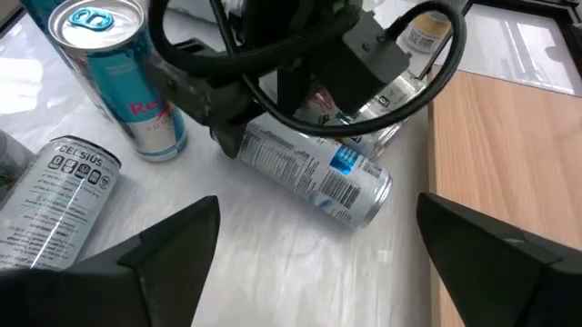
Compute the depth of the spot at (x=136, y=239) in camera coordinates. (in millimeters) 72mm
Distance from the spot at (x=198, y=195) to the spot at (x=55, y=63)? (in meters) 0.237m
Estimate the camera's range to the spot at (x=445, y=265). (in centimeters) 9.0cm
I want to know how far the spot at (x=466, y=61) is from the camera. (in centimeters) 39.7cm
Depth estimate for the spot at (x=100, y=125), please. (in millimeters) 294mm
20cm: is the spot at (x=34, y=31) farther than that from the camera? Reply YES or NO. YES
